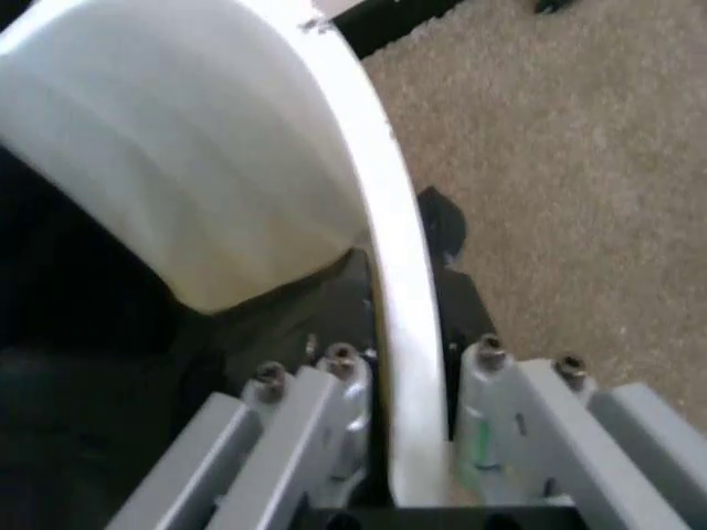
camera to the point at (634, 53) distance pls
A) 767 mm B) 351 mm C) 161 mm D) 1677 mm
B
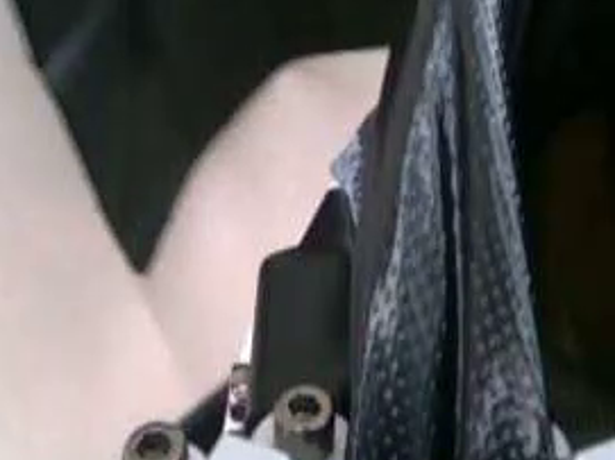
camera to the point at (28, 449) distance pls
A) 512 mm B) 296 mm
A
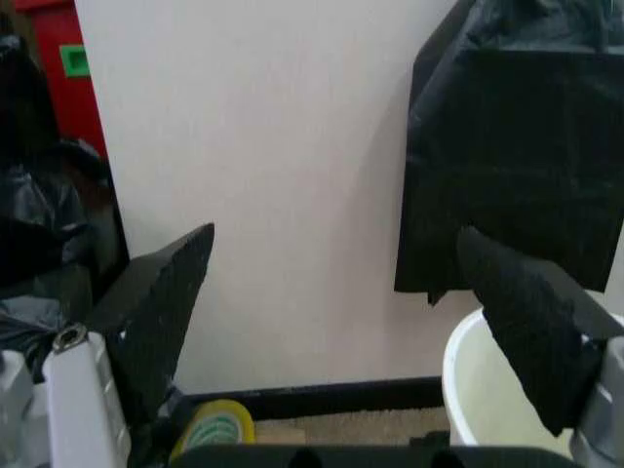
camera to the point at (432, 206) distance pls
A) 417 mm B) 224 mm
A
